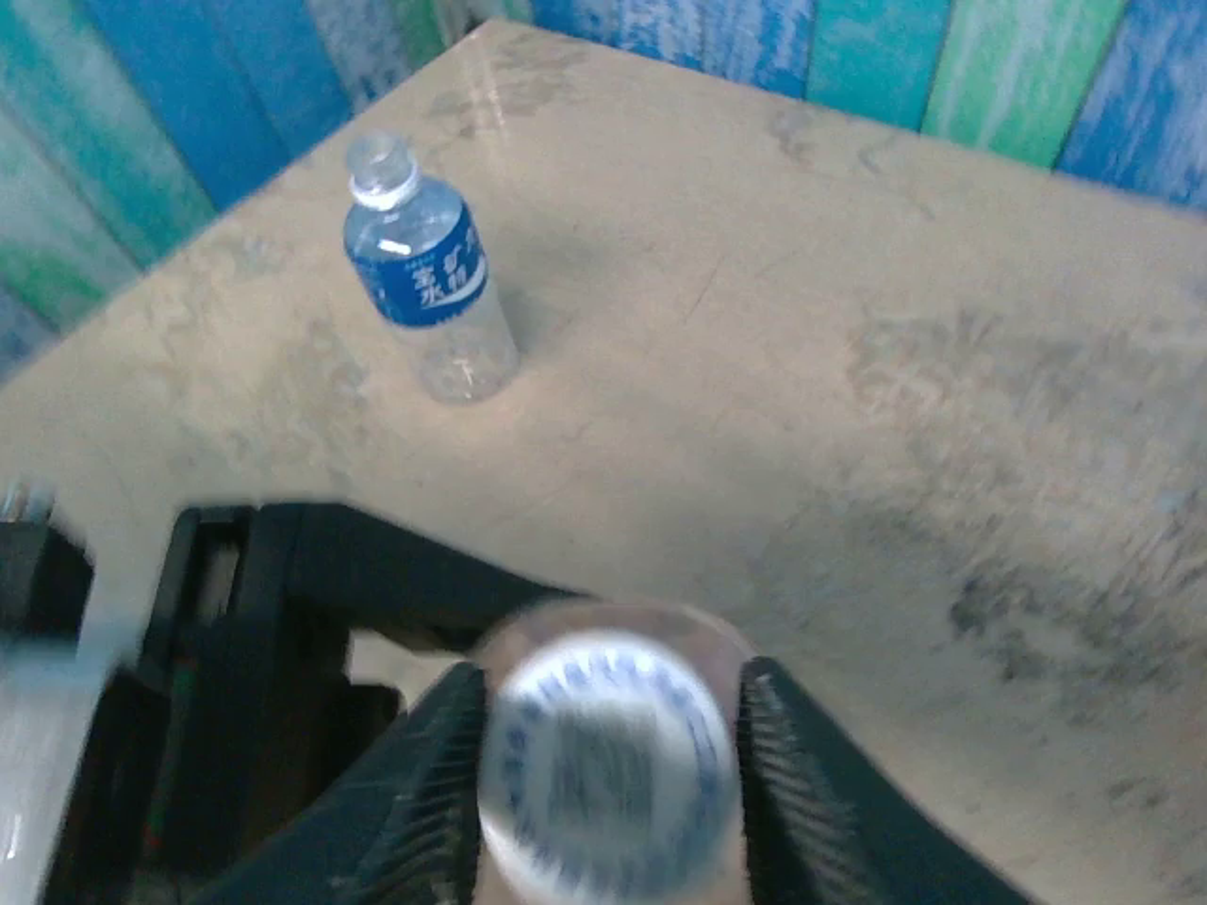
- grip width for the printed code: 11 millimetres
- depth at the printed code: 80 millimetres
